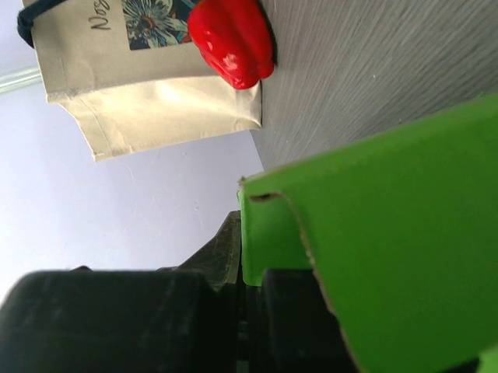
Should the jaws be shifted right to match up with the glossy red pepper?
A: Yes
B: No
B
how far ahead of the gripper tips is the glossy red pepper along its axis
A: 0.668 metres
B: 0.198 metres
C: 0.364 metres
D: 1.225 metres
B
